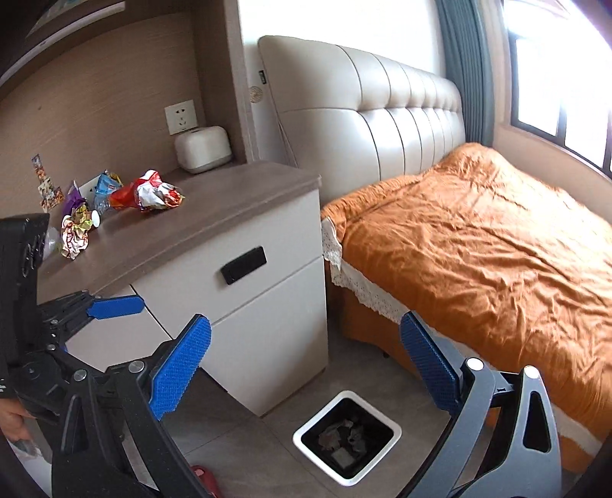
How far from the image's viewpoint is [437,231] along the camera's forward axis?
25.20 inches

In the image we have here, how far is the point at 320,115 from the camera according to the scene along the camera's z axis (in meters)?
0.581

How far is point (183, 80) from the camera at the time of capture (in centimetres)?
43.7

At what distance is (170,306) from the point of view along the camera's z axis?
284 millimetres

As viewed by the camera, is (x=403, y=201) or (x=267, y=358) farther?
(x=403, y=201)

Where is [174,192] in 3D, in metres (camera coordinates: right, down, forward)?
(-0.219, -0.099, 0.340)

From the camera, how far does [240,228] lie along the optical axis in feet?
1.023

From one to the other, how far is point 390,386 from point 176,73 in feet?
4.049

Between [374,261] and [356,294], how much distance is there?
11.6 cm

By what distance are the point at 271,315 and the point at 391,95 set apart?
880 mm

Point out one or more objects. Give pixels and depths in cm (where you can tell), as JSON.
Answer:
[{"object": "gold-and-white foil wad", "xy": [77, 234]}, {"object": "purple wrapper", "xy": [73, 201]}, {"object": "crumpled red-and-silver snack wrapper", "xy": [151, 192], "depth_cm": 30.6}, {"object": "white two-drawer nightstand", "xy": [230, 215], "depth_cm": 28.1}, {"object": "blue-and-white crinkled packet", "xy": [106, 186]}, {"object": "black liner", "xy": [323, 426]}]

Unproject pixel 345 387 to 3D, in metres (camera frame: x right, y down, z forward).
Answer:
(0.153, 0.515, 0.776)

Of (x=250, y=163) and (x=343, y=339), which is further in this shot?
(x=343, y=339)

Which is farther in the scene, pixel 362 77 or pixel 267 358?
pixel 362 77

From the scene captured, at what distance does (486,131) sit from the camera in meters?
1.295

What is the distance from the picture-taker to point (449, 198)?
79.5 cm

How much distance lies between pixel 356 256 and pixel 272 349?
1.085 ft

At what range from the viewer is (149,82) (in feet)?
1.238
